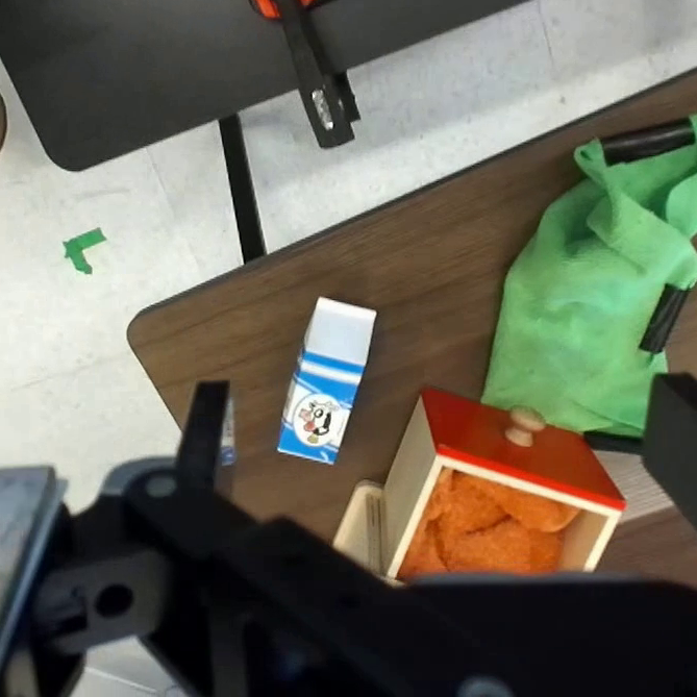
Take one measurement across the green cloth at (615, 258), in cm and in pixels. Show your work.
True span ≈ 10.7 cm
Endpoints: (535, 232), (695, 285)
Span in the image = √((695 − 535)² + (285 − 232)²) = 169 px
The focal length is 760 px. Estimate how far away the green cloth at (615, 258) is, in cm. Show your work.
Depth = focal length × true span / span in the image = 760 × 10.7 / 169 = 48.1 cm
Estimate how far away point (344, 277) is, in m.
0.502
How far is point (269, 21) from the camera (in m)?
0.413
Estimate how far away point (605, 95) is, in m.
1.114
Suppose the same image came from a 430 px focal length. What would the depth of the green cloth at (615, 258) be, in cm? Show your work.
Depth = focal length × true span / span in the image = 430 × 10.7 / 169 = 27.2 cm
